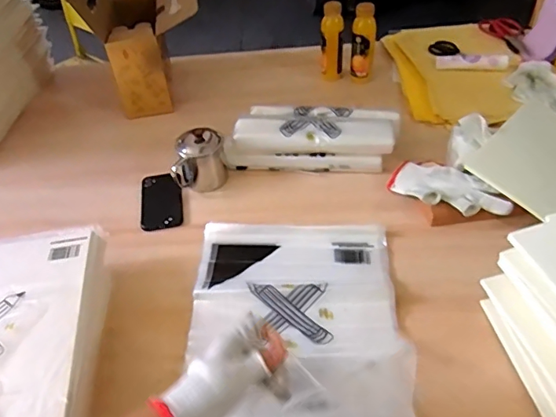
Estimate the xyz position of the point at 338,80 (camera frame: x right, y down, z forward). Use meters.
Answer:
(0.141, -0.301, 1.160)

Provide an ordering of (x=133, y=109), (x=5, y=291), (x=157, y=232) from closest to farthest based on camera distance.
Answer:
(x=5, y=291)
(x=157, y=232)
(x=133, y=109)

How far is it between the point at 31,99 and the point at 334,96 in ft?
2.39

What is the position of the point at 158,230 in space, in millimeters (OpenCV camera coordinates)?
(-211, 39, 841)

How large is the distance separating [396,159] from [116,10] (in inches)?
32.79

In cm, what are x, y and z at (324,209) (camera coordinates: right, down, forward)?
(8.1, 0.2, 87.0)

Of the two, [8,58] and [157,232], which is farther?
[8,58]

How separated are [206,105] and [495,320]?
73.5 cm

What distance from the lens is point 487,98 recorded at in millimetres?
1047

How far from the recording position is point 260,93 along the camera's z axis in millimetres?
1142

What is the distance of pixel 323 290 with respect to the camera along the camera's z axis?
27.75 inches

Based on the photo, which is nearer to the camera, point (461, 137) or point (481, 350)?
point (481, 350)

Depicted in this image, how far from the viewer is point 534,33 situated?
1.21 meters

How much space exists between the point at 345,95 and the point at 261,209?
0.41 meters

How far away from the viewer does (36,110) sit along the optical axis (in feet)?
3.73

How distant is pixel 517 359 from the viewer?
0.62 meters

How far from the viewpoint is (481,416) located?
58.7 centimetres

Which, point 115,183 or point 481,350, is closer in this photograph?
point 481,350

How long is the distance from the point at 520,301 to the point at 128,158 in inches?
29.18

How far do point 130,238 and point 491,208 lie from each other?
0.59 metres

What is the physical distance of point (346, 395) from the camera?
0.54 meters

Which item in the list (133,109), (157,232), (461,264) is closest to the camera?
(461,264)

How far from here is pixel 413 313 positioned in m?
0.69
